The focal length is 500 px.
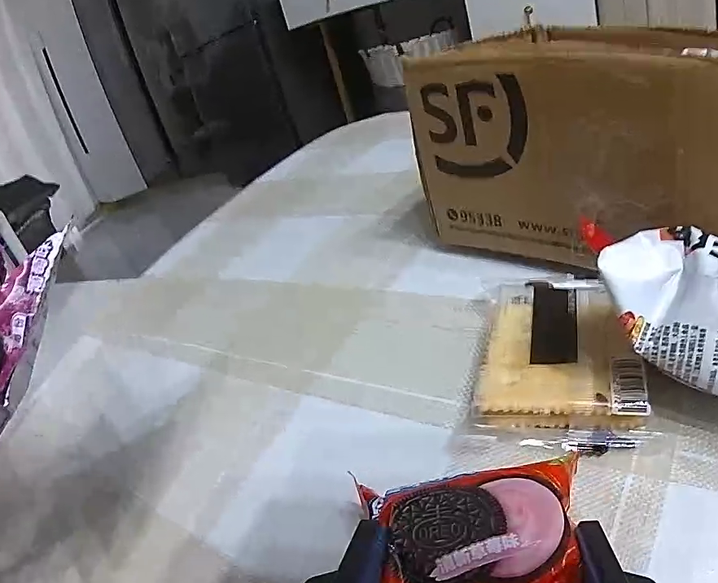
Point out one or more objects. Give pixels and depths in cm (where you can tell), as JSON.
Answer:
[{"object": "clear cracker pack", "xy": [536, 370]}, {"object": "open SF cardboard box", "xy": [658, 149], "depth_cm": 17.0}, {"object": "red Oreo pack", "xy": [479, 575], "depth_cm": 9.5}]

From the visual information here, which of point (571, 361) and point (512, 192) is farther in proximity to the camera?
point (512, 192)

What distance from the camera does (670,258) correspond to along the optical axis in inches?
5.53

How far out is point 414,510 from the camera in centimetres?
11.4

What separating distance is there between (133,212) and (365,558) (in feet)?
11.437

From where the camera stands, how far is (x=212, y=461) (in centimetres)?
22.5

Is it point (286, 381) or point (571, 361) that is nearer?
point (571, 361)

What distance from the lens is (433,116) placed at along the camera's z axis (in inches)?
9.38

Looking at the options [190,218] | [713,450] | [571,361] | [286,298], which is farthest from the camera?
[190,218]

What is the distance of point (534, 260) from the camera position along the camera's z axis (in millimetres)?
267

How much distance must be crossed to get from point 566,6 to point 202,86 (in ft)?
5.749

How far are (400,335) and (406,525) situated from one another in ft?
0.472

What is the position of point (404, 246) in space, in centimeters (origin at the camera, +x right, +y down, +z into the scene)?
(2.9, -2.9, 32.3)

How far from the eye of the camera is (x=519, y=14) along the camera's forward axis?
133.5cm

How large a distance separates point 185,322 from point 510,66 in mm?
267

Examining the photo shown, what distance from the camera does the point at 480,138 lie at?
22.8 cm

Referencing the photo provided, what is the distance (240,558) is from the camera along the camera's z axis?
0.576ft

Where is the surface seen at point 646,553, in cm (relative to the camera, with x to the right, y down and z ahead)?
(9.1, 8.2, 12.3)
